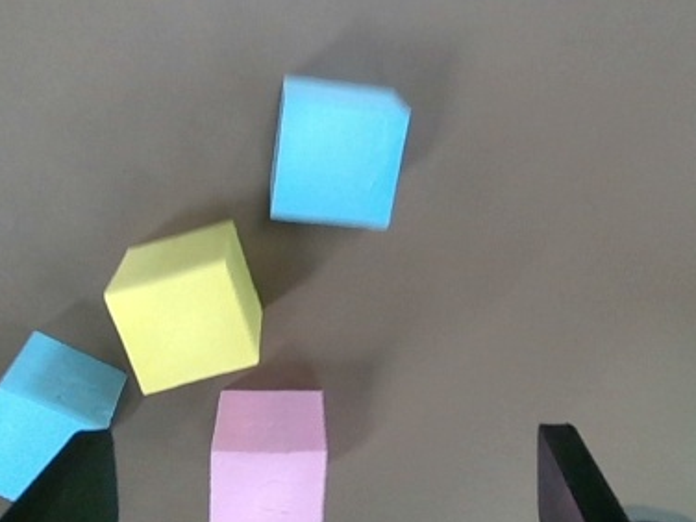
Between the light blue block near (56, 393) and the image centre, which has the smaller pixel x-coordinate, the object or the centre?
The object.

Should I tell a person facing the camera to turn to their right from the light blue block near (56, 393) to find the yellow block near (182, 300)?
No.

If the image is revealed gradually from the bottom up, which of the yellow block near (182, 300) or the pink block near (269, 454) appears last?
The yellow block.

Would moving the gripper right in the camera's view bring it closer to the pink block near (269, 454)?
No.

